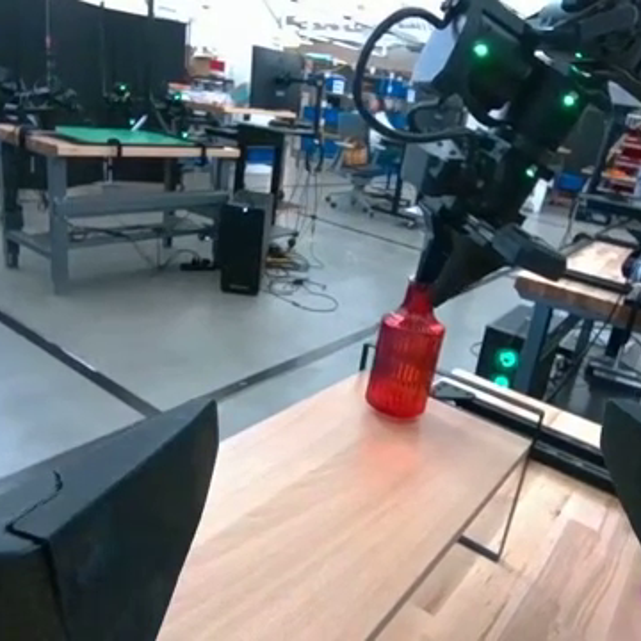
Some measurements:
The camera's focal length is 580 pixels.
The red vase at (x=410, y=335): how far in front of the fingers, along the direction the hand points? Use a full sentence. The along-axis distance from the fingertips to the red vase at (x=410, y=335) works out to 39.1 centimeters.
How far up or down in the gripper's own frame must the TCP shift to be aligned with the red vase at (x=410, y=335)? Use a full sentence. The up/down offset of the red vase at (x=410, y=335) from the tool axis, in the gripper's frame, is 13.1 centimeters down.
